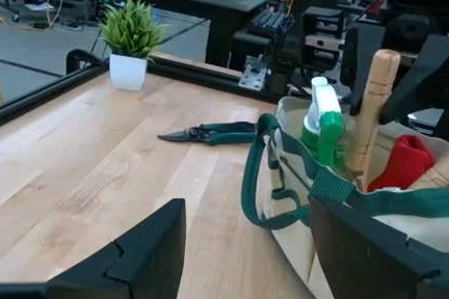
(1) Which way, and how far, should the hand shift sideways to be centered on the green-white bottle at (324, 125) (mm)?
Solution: 64 mm right
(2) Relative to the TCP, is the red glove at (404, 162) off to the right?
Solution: yes
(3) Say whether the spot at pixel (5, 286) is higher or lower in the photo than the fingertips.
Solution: lower
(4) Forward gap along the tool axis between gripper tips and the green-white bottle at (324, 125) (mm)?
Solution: 125 mm
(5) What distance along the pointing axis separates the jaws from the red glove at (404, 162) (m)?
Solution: 0.174 m
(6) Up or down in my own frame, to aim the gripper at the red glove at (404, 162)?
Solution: down
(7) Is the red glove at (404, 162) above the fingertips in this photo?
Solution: yes
